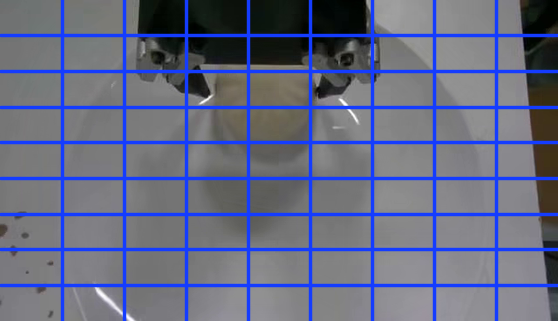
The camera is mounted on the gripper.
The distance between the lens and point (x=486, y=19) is 9.9 inches.
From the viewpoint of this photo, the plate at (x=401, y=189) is 8.9 inches away.
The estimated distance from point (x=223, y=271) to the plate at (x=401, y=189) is 6.1 inches.
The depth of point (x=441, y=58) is 9.8 inches.
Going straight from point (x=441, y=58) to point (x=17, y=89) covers 14.8 inches.
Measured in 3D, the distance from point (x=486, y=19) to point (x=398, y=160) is 6.1 inches.
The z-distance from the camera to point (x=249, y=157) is 9.3 inches.
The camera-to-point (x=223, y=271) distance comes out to 8.8 inches.
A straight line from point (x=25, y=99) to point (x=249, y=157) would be 8.2 inches long.
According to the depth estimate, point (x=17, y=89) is 9.9 inches from the camera.
